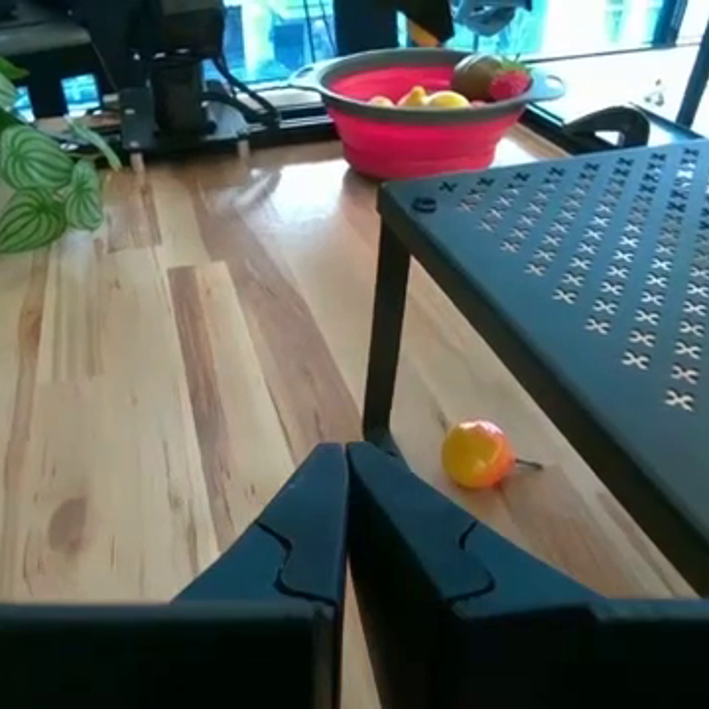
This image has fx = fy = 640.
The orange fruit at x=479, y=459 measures 0.032 m across.
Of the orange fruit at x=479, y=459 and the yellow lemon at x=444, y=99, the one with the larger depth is the yellow lemon.
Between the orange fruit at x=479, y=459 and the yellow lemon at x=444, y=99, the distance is 0.366 m.
